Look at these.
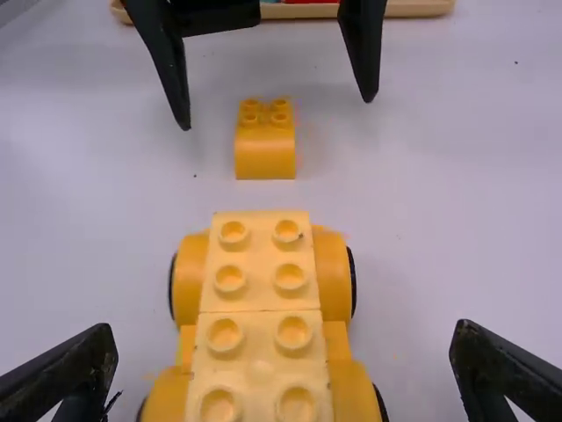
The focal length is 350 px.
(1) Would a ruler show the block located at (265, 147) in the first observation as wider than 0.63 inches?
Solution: Yes
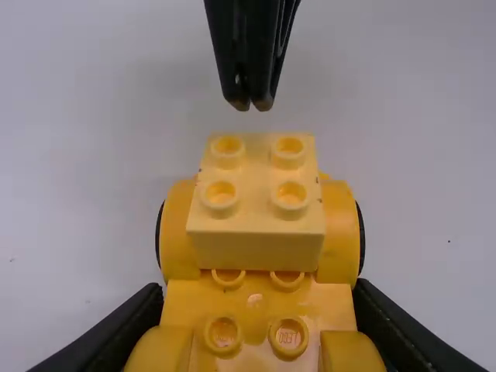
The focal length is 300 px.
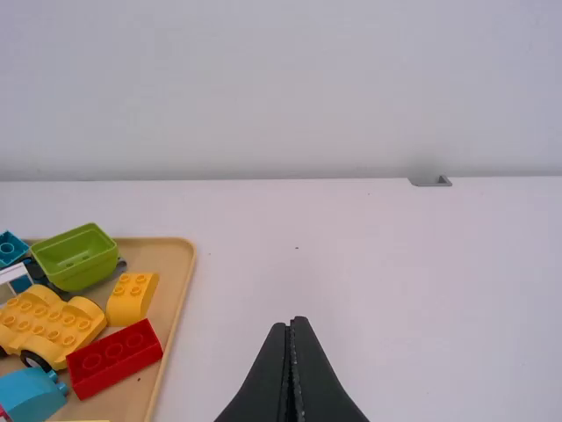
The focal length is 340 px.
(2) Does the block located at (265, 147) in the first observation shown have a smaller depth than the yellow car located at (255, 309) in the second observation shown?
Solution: No
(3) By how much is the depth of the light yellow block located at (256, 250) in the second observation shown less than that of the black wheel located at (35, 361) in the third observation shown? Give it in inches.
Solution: 7.4 inches
